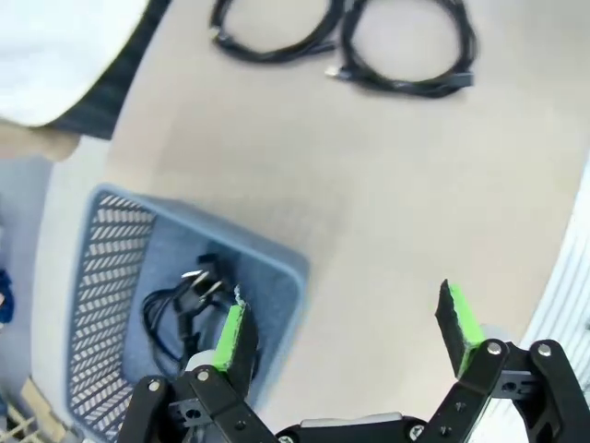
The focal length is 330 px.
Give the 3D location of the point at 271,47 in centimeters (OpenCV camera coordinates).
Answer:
(-2.9, -21.5, 36.2)

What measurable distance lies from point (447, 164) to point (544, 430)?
12.56 inches

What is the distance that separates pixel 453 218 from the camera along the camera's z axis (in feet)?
1.13

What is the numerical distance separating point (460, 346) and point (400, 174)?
0.897 ft

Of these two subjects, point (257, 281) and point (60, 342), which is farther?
point (60, 342)

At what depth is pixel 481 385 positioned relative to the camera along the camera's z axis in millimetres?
74

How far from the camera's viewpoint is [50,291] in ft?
5.17

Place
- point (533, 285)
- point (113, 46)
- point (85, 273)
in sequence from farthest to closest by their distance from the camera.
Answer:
point (113, 46)
point (533, 285)
point (85, 273)

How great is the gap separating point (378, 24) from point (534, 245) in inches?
12.64

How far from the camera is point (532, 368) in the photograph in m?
0.08

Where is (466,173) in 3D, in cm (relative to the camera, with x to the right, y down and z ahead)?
(19.1, -5.9, 33.7)

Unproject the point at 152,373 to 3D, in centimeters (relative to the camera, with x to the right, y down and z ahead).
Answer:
(-20.2, 20.8, 41.4)

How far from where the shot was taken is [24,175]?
1577 mm

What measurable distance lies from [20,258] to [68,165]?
76.9cm

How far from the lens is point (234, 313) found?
0.14 meters

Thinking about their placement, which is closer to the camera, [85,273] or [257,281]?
[85,273]

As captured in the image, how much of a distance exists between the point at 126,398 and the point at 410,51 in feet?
1.92

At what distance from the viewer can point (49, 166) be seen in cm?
152.9

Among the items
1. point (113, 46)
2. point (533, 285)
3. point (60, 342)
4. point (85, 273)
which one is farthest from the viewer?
point (60, 342)

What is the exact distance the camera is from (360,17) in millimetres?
341

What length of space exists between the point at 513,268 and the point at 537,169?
12.2cm

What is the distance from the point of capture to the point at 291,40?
0.36 meters
